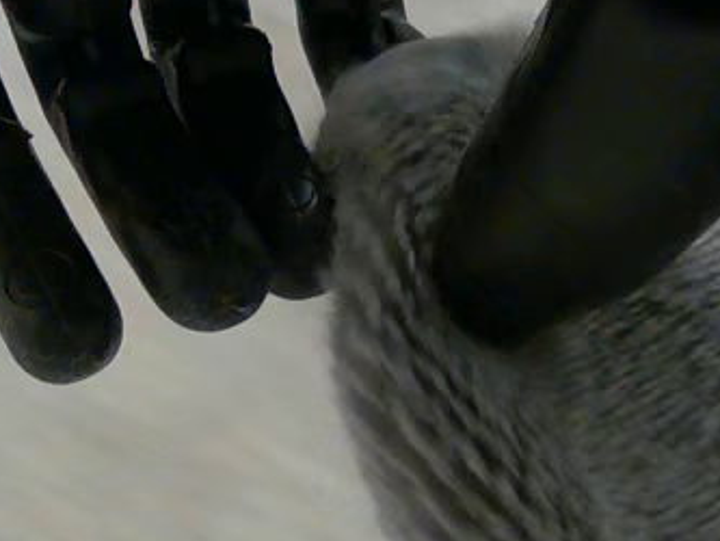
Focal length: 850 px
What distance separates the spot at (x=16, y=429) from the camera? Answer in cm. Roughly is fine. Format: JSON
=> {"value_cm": 47}
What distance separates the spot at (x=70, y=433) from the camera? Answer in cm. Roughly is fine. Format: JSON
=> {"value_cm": 48}
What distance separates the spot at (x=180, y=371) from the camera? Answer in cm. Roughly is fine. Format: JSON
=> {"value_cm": 50}
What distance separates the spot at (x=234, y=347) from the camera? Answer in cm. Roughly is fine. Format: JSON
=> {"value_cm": 52}
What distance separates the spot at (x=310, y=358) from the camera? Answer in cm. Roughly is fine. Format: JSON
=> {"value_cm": 53}
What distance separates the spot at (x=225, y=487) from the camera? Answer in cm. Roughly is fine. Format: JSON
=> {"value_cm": 50}
